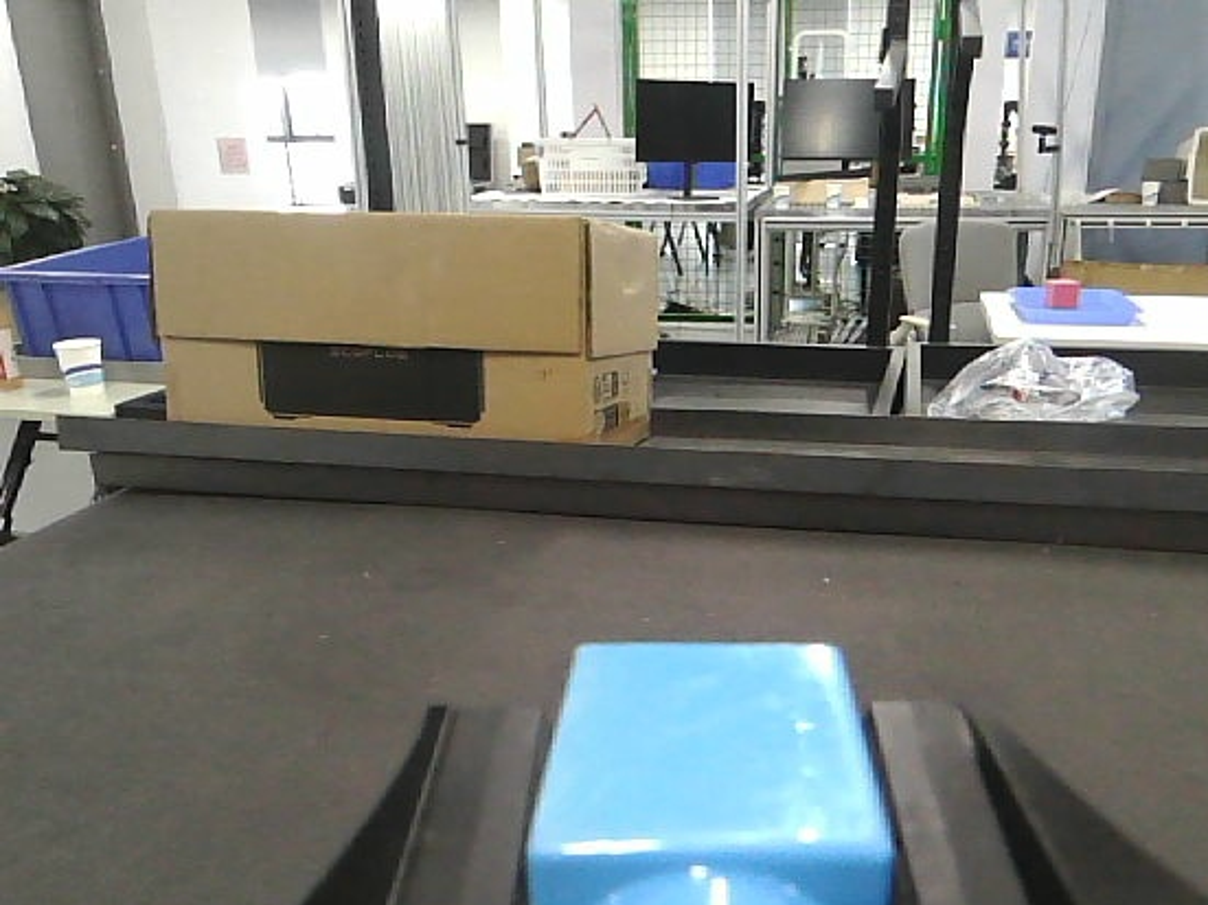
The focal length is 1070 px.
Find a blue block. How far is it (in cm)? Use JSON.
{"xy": [709, 853], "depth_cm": 8.6}
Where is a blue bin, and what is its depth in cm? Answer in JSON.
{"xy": [90, 290], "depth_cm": 176.8}
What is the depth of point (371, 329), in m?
1.082
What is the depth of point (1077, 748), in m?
0.682
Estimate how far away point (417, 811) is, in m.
0.093
